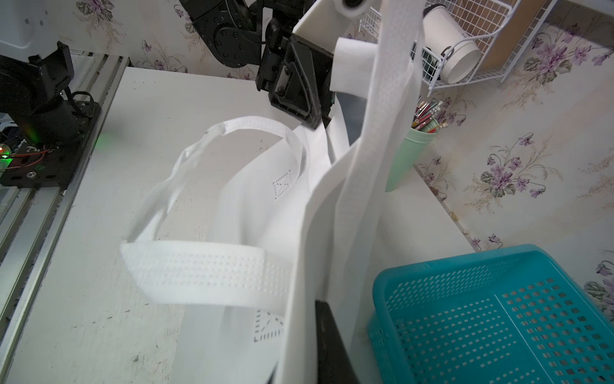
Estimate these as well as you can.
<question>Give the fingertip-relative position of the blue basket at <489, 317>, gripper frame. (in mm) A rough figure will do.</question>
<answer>right by 312 / down by 264 / forward by 183</answer>
